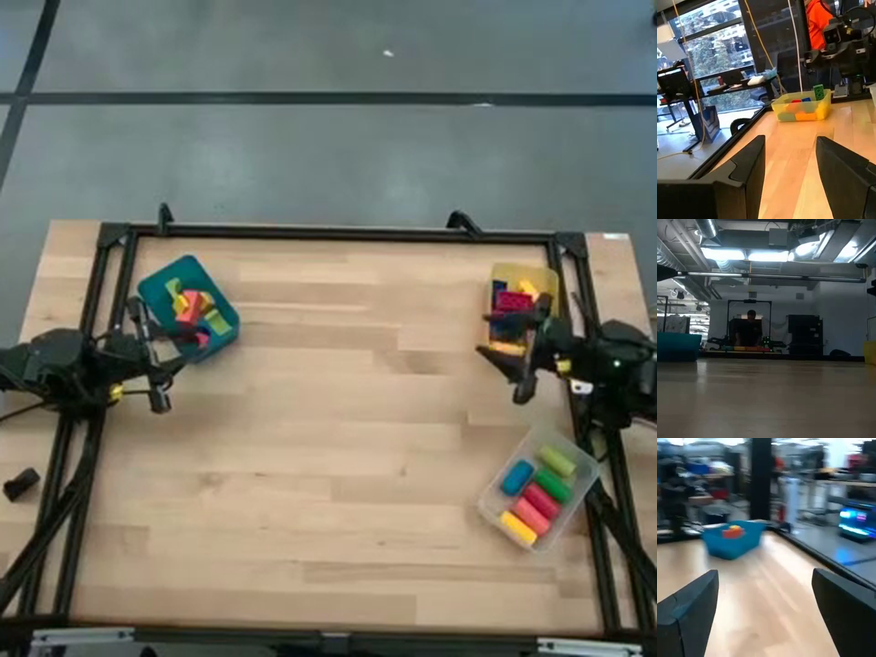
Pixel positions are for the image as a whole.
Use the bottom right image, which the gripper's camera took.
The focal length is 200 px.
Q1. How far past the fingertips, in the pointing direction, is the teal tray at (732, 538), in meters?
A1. 0.420 m

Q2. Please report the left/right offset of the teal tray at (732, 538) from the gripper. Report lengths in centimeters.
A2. left: 4.6 cm

